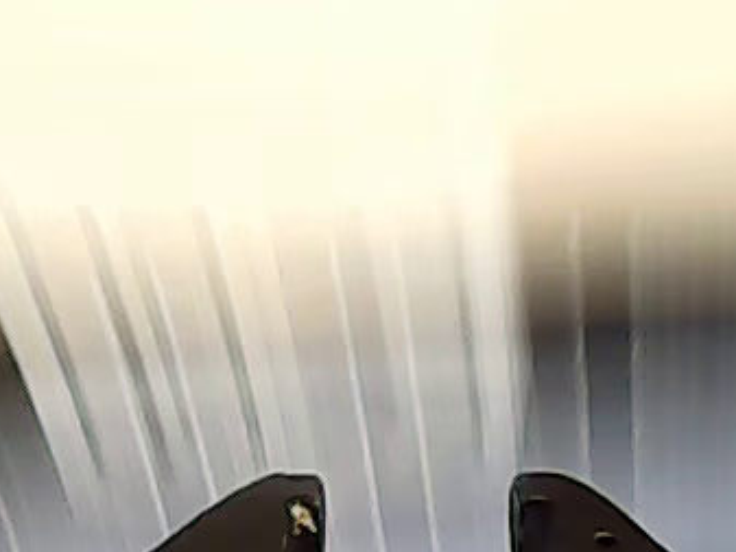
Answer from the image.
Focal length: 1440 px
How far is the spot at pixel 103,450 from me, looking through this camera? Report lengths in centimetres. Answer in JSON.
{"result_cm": 22.6}
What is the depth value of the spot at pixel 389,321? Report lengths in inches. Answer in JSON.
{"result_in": 8.4}
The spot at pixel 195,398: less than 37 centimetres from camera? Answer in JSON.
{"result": true}
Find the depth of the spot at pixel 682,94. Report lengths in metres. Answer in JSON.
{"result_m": 0.199}
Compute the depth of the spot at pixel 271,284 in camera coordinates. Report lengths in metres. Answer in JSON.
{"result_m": 0.211}
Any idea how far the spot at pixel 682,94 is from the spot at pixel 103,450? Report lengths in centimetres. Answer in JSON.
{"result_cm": 10.4}
